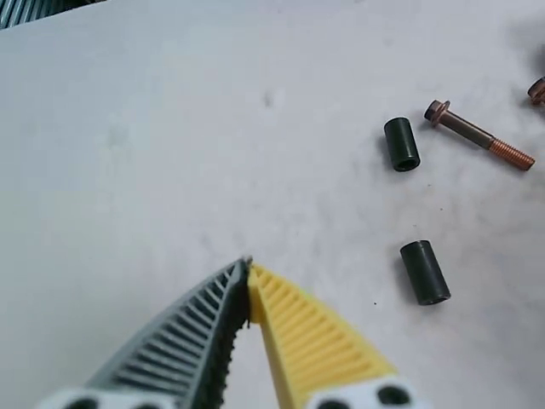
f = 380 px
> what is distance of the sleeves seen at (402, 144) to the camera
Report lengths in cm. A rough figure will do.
26 centimeters
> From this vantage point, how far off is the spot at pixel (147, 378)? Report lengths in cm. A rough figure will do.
8 centimeters
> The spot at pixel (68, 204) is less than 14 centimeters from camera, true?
nope
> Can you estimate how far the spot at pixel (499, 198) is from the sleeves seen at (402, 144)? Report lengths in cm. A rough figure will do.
7 centimeters
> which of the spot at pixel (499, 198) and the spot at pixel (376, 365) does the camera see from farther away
the spot at pixel (499, 198)
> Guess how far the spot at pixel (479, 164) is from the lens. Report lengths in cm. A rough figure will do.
26 centimeters
